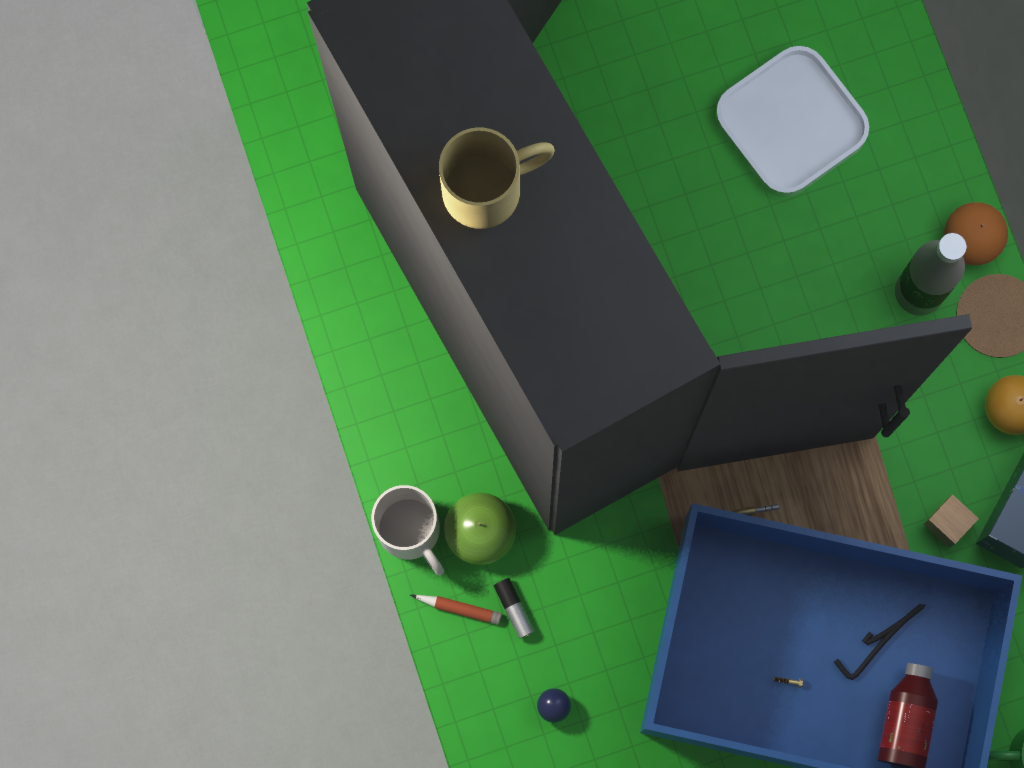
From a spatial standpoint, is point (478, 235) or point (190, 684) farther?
point (190, 684)

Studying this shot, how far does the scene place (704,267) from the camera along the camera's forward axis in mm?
2913

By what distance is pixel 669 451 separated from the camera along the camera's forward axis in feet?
8.768

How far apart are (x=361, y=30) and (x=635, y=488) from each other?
30.68 inches

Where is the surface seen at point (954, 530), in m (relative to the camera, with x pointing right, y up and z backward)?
(0.516, -0.171, -2.813)

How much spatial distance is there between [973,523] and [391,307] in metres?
0.735

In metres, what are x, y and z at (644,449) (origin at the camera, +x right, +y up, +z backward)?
(0.139, -0.069, -2.531)

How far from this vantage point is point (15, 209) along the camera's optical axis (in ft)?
12.267

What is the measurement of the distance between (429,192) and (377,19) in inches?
6.95

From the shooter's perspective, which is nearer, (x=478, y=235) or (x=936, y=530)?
(x=478, y=235)

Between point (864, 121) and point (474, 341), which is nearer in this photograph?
point (474, 341)

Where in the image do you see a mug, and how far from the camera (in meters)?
(1013,752), 2.742 meters

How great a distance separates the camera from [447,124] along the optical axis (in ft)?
7.441

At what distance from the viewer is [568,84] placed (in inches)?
116.34

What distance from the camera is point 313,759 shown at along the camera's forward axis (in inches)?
141.17

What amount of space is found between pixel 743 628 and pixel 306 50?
0.882 metres

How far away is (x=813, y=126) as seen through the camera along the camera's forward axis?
2.940m

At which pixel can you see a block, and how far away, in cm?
(951, 521), 281.5 cm

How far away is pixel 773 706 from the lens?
110.84 inches
